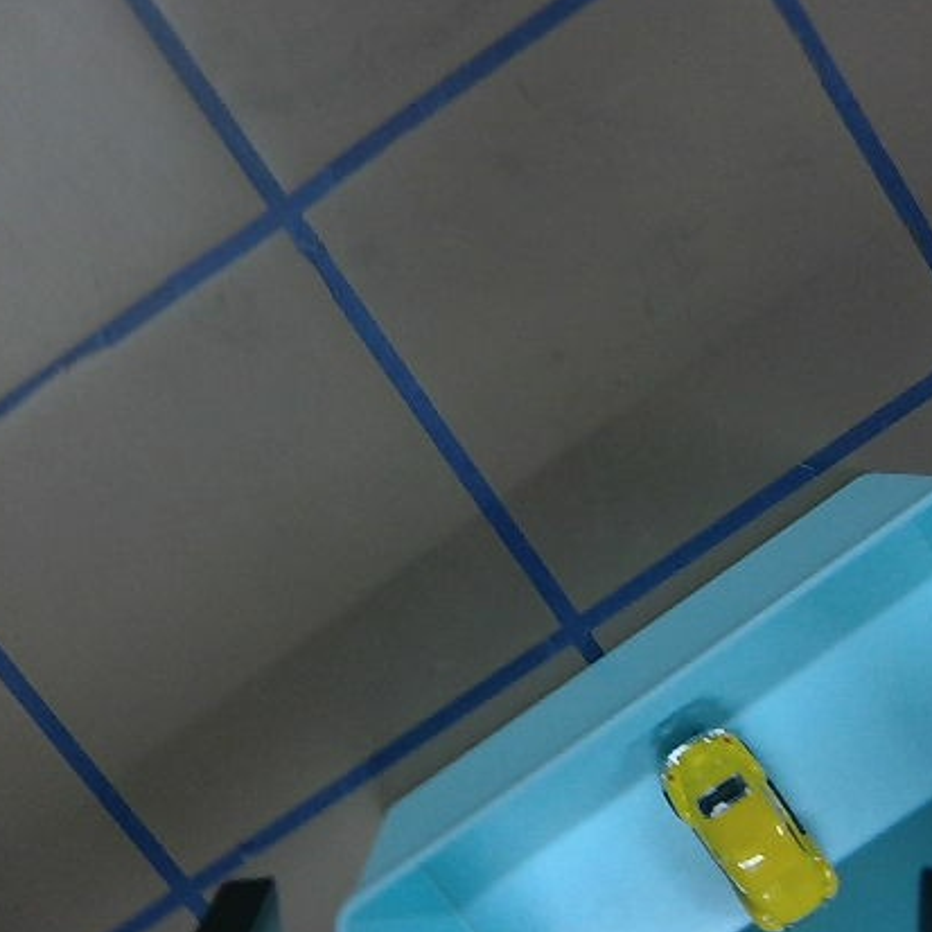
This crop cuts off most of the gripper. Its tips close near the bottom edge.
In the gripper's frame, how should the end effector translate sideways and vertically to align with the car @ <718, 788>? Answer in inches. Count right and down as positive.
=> [3.3, 3.9]
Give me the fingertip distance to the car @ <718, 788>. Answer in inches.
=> 13.8
